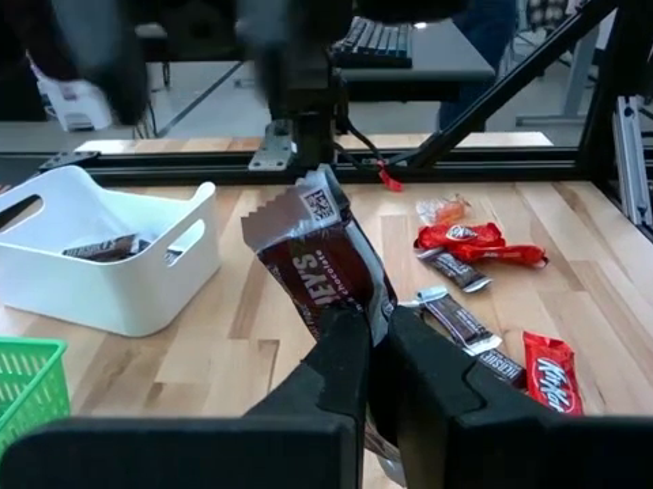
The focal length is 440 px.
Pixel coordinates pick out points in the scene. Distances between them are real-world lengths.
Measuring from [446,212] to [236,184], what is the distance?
276 mm

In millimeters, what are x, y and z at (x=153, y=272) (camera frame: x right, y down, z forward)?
(-131, 21, 334)

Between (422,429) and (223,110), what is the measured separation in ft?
12.44

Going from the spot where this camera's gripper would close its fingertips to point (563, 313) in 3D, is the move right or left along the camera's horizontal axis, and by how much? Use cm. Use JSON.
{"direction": "right", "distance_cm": 18.7}

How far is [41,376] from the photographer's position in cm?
25.9

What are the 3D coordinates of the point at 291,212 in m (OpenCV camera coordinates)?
(-0.007, -0.007, 0.096)

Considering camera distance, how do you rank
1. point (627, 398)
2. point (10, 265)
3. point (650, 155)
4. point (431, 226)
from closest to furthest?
point (627, 398) < point (10, 265) < point (431, 226) < point (650, 155)

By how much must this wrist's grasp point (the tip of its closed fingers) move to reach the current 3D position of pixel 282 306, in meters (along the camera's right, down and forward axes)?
(-0.051, 0.034, 0.276)

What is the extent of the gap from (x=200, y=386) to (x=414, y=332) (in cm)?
26.6

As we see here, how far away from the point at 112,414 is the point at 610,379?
35.2 cm

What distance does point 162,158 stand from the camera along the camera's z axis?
640mm

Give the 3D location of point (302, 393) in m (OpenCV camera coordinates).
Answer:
(-0.003, 0.022, 0.064)

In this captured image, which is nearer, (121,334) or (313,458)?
(313,458)

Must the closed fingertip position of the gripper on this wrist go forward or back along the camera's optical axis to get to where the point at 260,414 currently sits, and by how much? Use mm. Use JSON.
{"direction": "back", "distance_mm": 51}

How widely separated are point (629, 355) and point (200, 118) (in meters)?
3.51

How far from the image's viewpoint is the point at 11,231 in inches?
16.36

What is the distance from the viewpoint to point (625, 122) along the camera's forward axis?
502mm

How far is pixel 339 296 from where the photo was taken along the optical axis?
0.10 m

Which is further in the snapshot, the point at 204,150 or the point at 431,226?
the point at 204,150

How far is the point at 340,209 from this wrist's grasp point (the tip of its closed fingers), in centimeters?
3.3

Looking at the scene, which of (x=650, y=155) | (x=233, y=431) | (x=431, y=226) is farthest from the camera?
(x=650, y=155)

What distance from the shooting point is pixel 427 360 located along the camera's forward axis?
75 millimetres

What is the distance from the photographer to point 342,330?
8.9cm

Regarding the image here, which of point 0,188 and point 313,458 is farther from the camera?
point 0,188

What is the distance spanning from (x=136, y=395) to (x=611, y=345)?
1.168 feet

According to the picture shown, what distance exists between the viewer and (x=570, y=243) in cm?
45.1

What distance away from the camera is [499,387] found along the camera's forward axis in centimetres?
6.6
